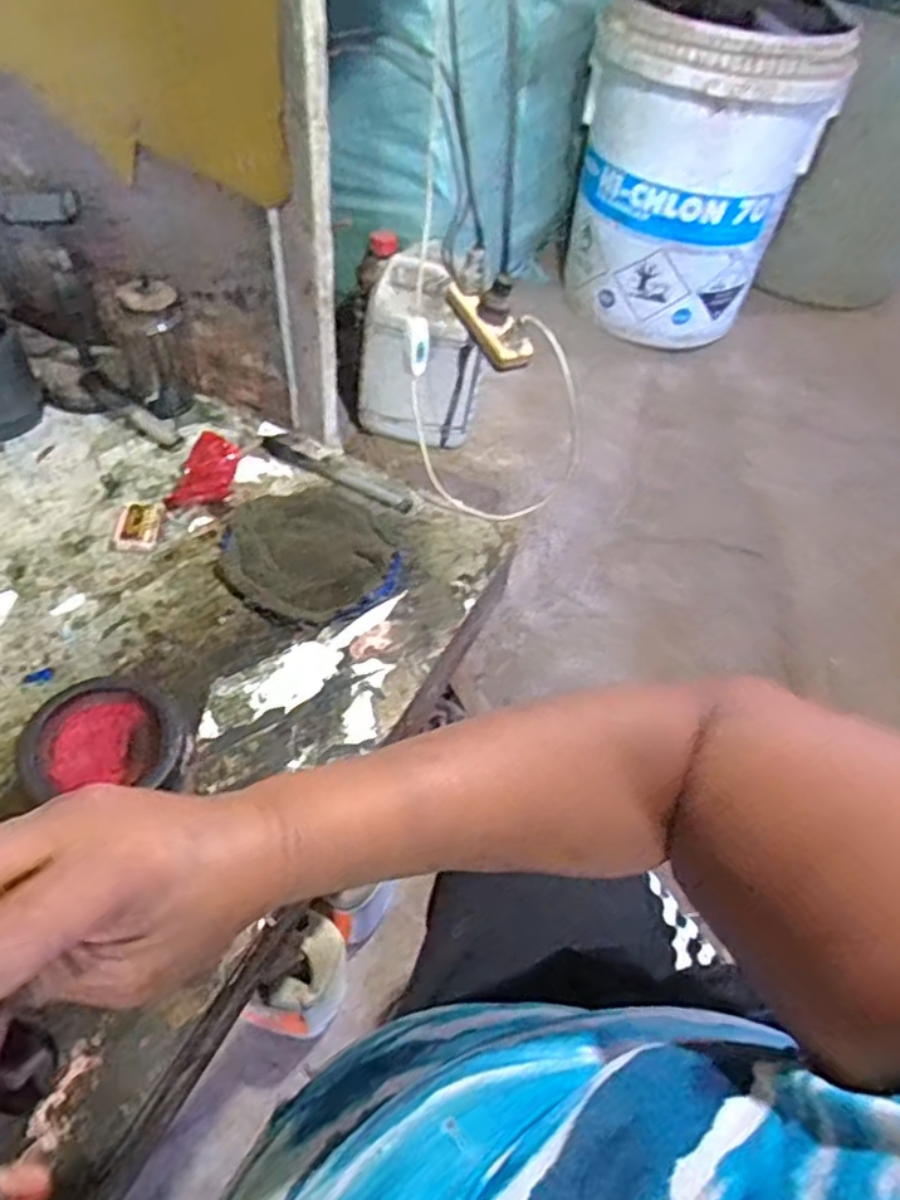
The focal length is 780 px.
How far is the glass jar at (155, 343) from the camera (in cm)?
85.2
